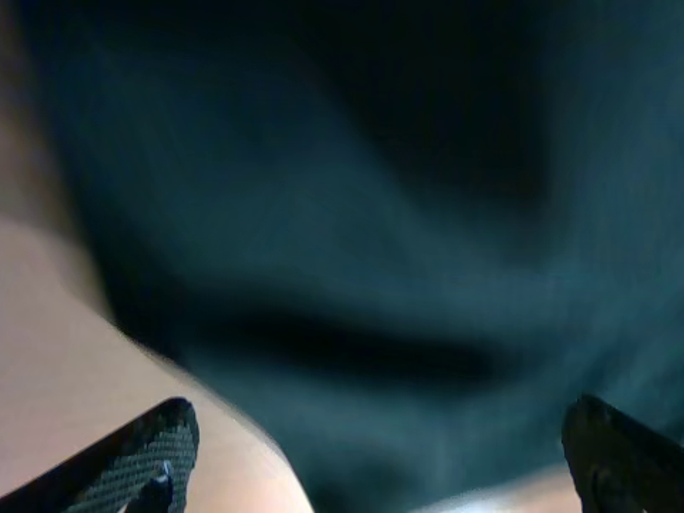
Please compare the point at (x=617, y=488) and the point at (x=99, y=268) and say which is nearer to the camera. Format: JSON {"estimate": "point at (x=617, y=488)"}
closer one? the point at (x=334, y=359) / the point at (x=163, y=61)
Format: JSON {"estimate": "point at (x=163, y=61)"}
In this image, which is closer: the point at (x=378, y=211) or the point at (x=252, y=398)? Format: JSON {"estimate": "point at (x=378, y=211)"}
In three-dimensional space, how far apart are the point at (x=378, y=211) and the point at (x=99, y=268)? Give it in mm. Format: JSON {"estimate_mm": 63}
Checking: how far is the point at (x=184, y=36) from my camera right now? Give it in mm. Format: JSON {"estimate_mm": 82}
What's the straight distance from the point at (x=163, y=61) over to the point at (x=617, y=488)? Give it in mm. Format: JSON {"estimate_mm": 108}
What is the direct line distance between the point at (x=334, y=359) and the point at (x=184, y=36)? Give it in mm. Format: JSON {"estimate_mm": 87}
